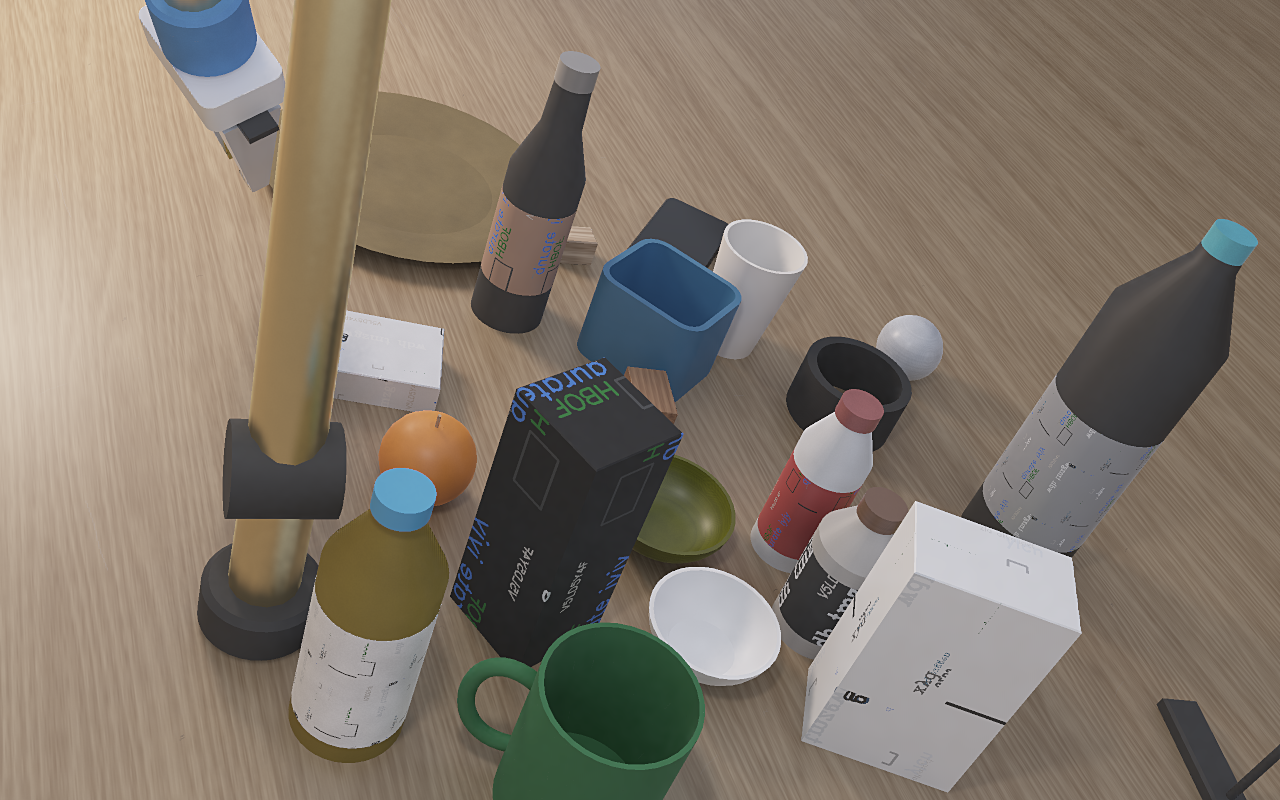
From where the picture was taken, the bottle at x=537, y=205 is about 0.95 m away.
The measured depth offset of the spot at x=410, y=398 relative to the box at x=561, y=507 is 0.22 m.
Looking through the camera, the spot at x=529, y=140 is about 0.94 m away.
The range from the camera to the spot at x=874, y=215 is 1.37 m.
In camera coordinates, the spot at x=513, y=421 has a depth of 0.71 m.
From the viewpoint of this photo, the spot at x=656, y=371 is 0.99 m away.
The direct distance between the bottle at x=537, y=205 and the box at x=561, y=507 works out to 0.33 m.
